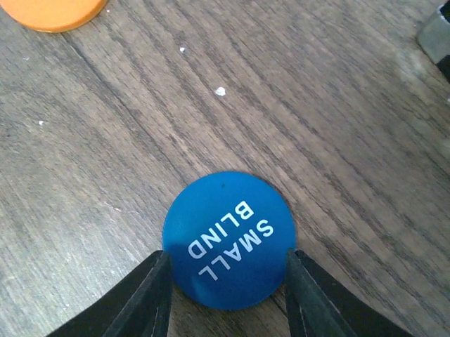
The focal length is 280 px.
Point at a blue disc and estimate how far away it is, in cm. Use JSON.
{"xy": [228, 232], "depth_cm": 9.5}
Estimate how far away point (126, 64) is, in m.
0.112
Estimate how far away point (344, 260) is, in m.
0.101
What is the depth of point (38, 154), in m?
0.107
